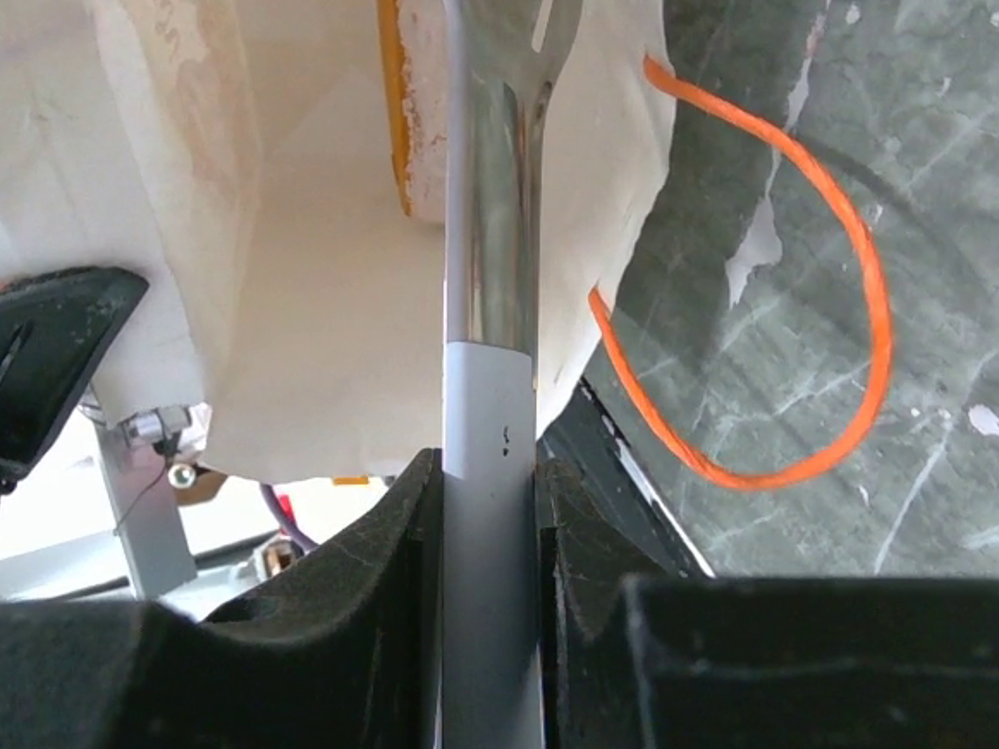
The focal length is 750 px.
With respect to the fingers, the bag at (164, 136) is located on the left.
The fingertips would draw even with the bag after a forward move of 0.112 m.
